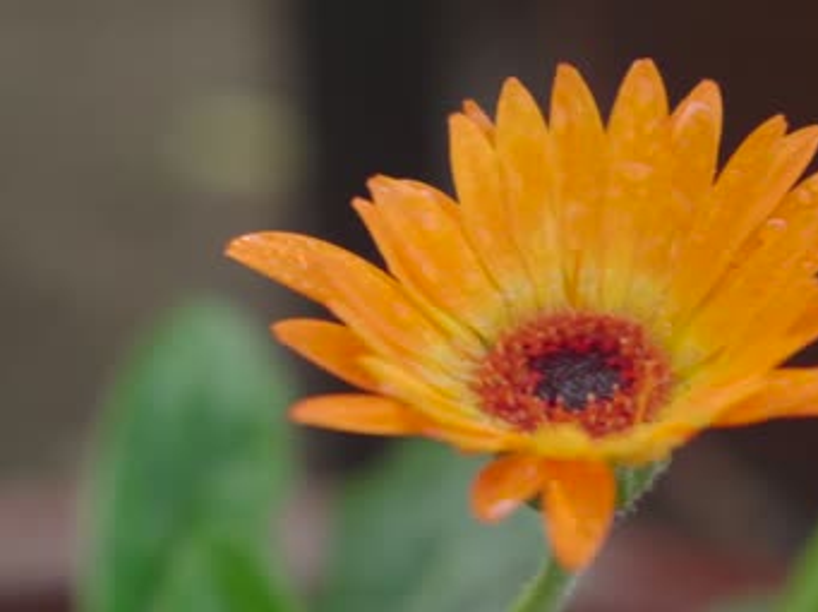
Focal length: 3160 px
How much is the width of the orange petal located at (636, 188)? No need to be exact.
7 mm wide.
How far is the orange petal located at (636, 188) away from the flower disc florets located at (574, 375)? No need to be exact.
41 mm
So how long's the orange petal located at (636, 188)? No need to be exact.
27 mm or so.
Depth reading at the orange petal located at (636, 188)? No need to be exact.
That's 343 mm.
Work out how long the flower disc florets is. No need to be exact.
Looks like 22 mm.
